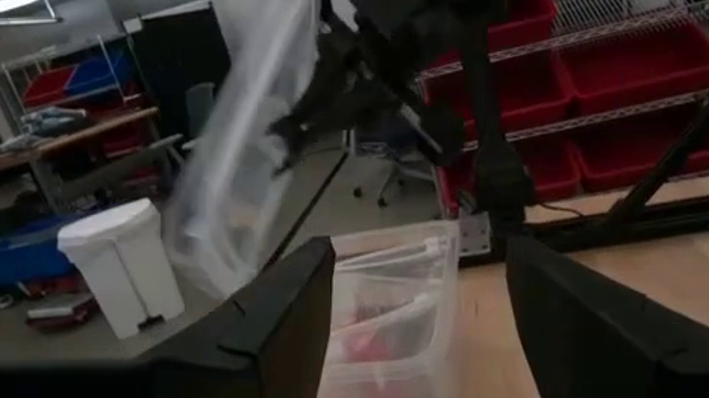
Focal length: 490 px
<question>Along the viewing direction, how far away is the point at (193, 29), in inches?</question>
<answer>165.7</answer>
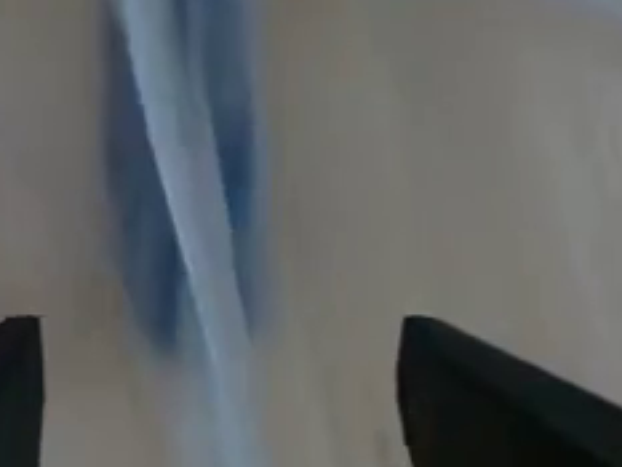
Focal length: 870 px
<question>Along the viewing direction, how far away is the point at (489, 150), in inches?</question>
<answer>11.7</answer>
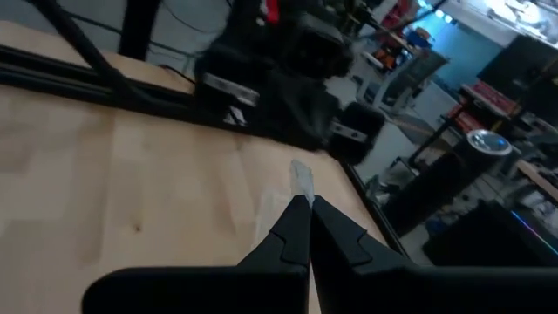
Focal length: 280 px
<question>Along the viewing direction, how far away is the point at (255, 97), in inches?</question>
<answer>9.8</answer>
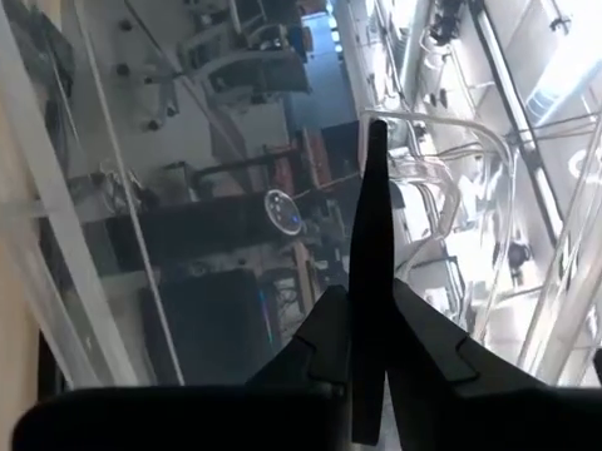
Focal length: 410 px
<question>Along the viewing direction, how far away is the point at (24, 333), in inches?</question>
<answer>17.0</answer>
